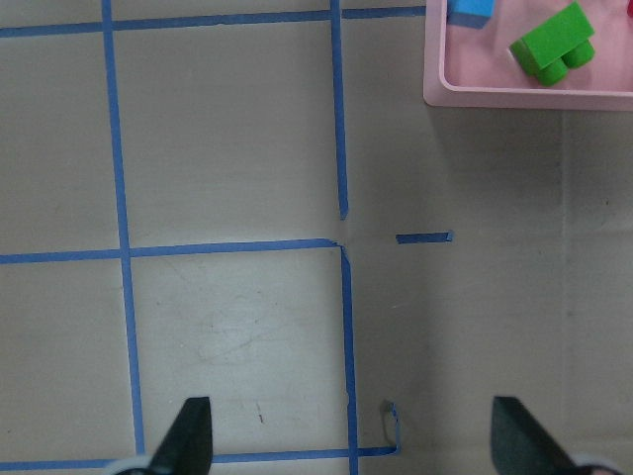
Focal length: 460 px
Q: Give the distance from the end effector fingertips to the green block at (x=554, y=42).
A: It measures 0.438 m.
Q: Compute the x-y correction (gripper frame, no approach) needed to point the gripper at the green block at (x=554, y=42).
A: Move 0.218 m right and 0.219 m up.
